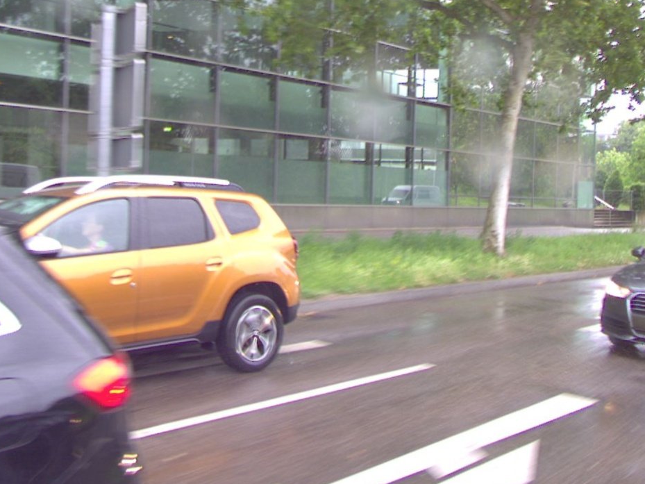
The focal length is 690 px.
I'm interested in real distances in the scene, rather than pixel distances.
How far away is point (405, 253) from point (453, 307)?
4600 mm

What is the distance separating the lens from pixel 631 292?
292 inches

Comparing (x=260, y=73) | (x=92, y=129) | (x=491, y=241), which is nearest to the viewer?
(x=92, y=129)

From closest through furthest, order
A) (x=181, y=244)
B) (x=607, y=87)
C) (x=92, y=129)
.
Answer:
(x=181, y=244)
(x=92, y=129)
(x=607, y=87)

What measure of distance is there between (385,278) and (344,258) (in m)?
1.63

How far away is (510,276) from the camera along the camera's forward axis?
13882mm

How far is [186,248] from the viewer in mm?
5645

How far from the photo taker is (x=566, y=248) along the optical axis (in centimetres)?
1986

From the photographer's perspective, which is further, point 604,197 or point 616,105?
point 604,197

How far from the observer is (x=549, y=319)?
31.0ft

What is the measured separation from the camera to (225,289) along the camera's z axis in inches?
232

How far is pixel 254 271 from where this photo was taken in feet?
20.1

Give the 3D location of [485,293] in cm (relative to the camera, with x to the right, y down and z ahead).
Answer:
(272, 82, 1197)

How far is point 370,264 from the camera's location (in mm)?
12541

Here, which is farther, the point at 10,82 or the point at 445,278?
the point at 10,82

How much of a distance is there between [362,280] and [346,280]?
26 centimetres

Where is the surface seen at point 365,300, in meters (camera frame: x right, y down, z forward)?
(0.63, 0.85, 10.64)

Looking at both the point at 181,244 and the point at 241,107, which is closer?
the point at 181,244

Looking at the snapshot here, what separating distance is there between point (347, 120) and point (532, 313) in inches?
1029

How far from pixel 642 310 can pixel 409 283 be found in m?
4.84

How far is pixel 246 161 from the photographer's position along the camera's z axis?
74.7m

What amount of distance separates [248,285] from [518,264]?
955 cm

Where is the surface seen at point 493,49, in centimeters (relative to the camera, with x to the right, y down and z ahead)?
(486, -529, 1989)
